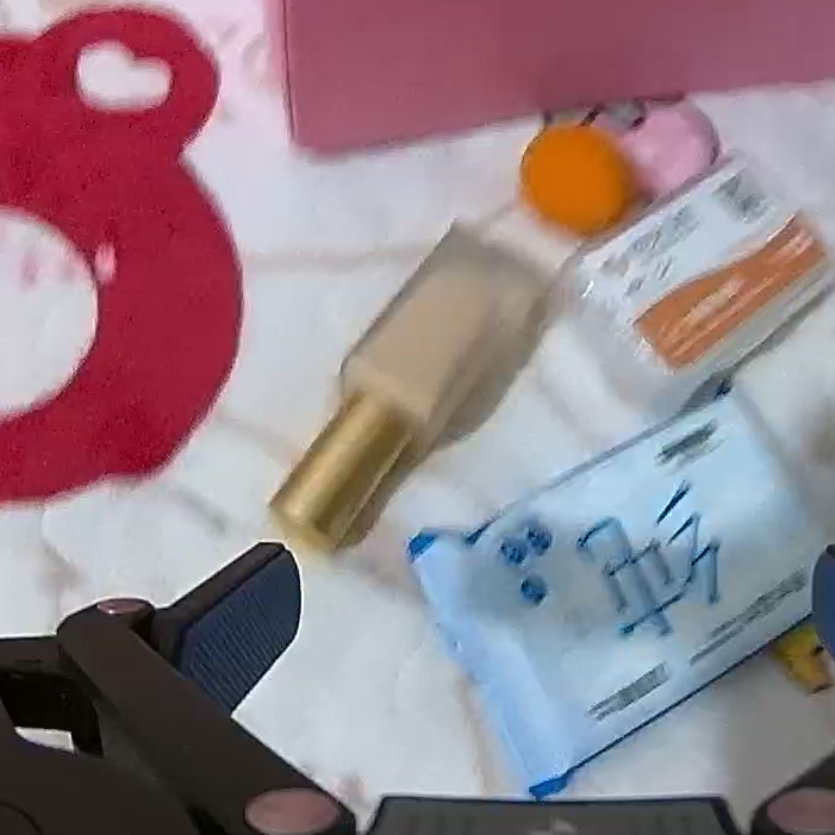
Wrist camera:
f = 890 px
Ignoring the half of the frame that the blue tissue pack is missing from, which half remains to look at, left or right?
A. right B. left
A.
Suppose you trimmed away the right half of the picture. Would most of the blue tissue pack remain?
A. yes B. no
B.
